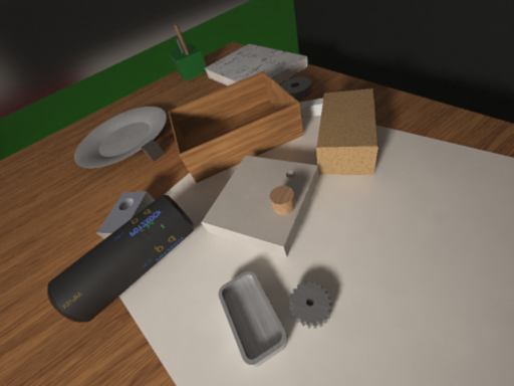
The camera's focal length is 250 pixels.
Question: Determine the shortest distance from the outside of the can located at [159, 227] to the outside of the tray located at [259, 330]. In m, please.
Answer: 0.070 m

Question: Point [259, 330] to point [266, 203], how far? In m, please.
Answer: 0.118 m

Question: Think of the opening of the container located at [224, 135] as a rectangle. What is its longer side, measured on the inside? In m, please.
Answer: 0.162 m

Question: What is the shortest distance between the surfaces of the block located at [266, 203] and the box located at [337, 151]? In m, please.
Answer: 0.005 m

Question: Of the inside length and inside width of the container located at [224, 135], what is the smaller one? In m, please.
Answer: 0.123 m

